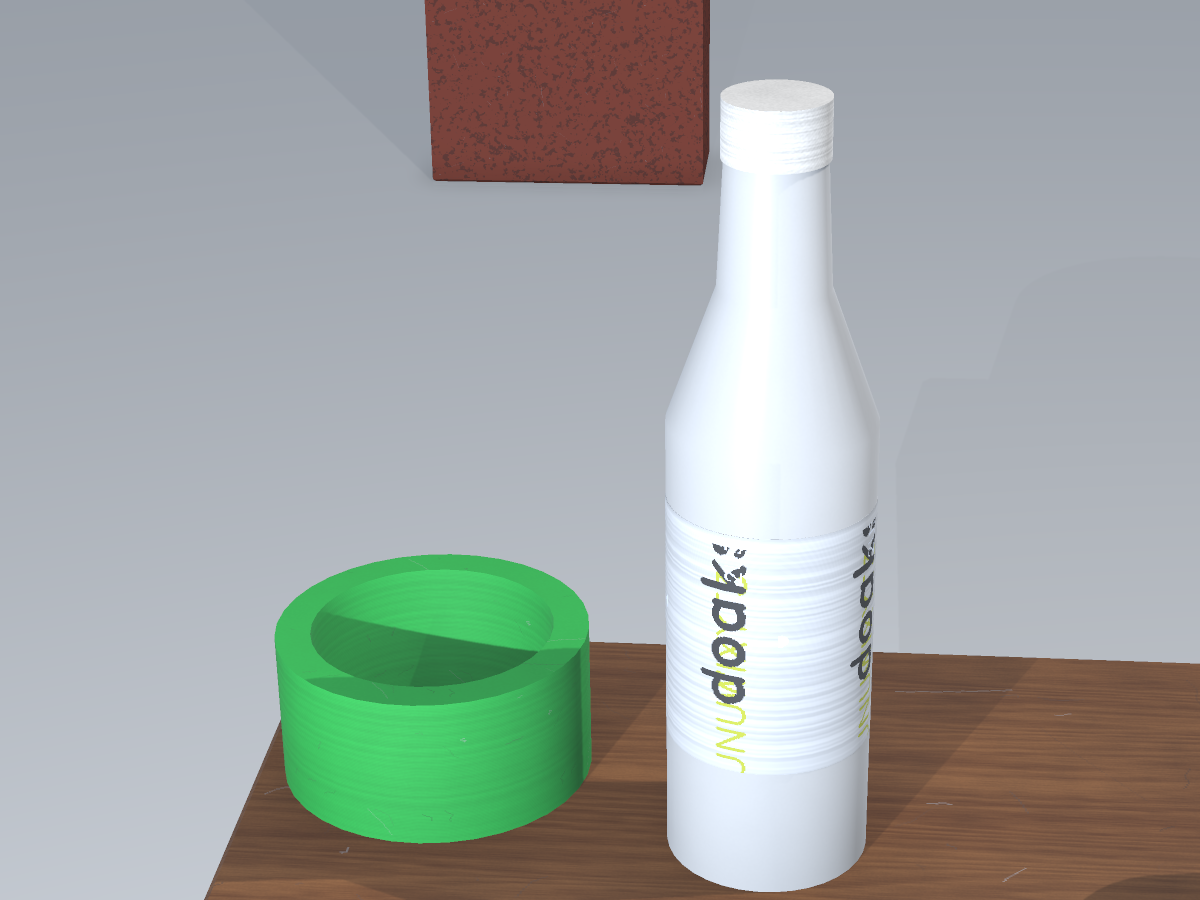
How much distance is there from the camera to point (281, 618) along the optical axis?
0.771 m

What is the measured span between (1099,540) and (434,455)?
714 mm

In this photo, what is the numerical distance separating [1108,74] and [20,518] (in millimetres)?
2122

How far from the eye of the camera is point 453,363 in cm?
289.0

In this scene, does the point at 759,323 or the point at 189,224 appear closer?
the point at 759,323

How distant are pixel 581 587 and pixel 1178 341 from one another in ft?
3.055

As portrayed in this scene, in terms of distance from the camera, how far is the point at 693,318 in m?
3.009

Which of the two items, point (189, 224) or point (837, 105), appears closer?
point (189, 224)

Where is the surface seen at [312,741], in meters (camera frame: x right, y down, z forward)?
(-0.087, 0.088, 0.743)

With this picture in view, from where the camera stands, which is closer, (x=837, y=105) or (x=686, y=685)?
(x=686, y=685)

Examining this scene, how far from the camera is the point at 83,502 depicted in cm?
256.0

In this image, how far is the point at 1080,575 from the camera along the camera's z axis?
93.56 inches

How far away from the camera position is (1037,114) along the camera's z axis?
3760mm

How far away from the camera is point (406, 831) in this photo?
29.11 inches

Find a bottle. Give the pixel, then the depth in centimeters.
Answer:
(771, 525), 66.5 centimeters

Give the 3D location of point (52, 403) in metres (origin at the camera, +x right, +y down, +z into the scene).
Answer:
(-0.626, -0.053, 2.800)

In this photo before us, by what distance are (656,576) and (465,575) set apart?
1594mm

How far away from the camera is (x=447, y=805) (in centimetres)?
73.5
